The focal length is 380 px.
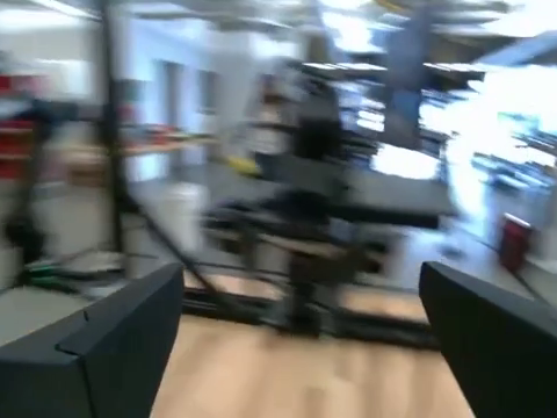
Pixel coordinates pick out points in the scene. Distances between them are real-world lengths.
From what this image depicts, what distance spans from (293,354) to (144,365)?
0.578 meters

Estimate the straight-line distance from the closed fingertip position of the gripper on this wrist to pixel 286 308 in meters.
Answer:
0.615

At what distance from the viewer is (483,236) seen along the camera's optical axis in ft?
12.534

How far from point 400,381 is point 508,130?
3.729m

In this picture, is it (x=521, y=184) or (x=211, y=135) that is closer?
(x=521, y=184)

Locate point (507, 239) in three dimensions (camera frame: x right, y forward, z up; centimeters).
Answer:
(199.9, 332.1, -26.9)

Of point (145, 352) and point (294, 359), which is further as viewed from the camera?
point (294, 359)

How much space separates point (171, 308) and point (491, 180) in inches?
165.21

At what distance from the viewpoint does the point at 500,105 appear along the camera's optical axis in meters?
3.537

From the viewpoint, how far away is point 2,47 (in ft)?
9.104

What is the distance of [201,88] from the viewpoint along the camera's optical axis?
406.7 centimetres

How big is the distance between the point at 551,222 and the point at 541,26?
1.678 m

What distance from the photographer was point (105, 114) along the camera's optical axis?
661mm

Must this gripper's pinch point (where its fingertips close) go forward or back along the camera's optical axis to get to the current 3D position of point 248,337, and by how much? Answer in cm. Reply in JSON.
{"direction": "forward", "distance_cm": 55.0}

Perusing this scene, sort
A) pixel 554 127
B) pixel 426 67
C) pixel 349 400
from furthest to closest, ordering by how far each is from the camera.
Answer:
pixel 554 127
pixel 426 67
pixel 349 400

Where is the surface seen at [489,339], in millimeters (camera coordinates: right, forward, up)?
(44, 79, -27)

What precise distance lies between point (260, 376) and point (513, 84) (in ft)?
12.763

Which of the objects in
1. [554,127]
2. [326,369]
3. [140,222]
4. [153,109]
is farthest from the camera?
[153,109]

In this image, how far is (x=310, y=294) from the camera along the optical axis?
2.204ft

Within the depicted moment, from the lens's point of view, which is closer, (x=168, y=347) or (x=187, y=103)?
(x=168, y=347)

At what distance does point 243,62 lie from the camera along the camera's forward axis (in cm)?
408.0

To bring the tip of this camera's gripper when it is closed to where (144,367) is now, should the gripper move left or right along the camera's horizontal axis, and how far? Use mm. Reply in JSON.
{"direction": "left", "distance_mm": 37}

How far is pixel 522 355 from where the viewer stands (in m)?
0.070

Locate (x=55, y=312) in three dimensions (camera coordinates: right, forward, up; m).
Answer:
(-0.444, 0.735, -0.206)

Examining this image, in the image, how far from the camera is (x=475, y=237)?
397.7 centimetres

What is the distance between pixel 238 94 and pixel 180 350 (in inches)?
150.23

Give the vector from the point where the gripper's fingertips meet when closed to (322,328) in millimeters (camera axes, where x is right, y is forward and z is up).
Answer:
(67, 550, -188)
